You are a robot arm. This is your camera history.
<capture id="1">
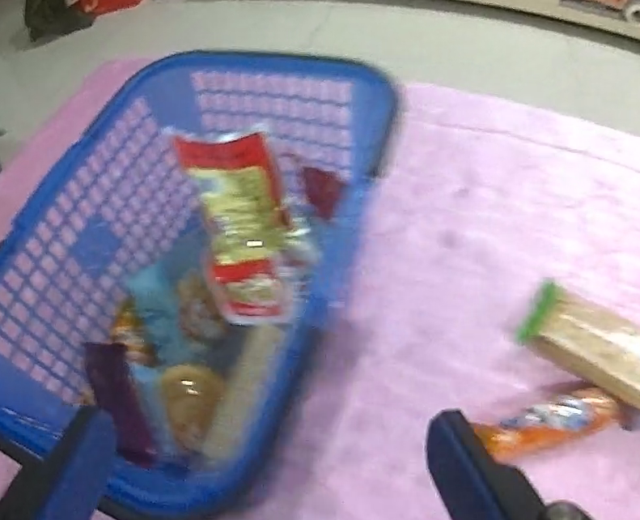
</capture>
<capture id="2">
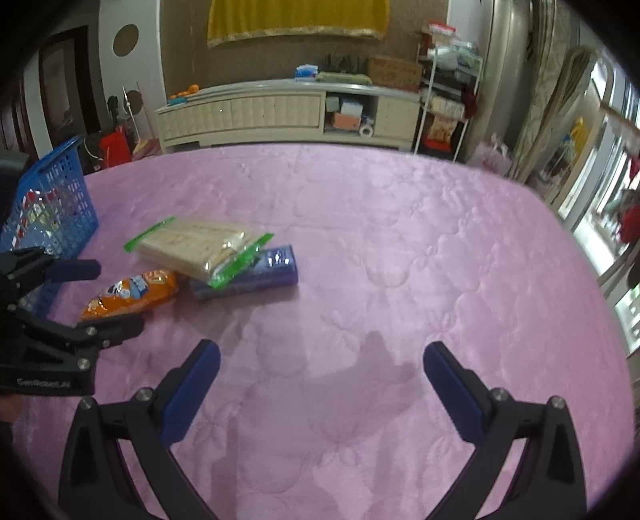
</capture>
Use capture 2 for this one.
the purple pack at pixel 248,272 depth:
16.3 cm
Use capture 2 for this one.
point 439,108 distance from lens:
102.3 cm
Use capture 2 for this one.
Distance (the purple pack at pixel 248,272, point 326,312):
6.1 cm
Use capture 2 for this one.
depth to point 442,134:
115.7 cm
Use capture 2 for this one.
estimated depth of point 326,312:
17.2 cm
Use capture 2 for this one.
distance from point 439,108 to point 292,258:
140.7 cm
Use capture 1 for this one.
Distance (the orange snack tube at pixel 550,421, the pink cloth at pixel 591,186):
21.7 cm
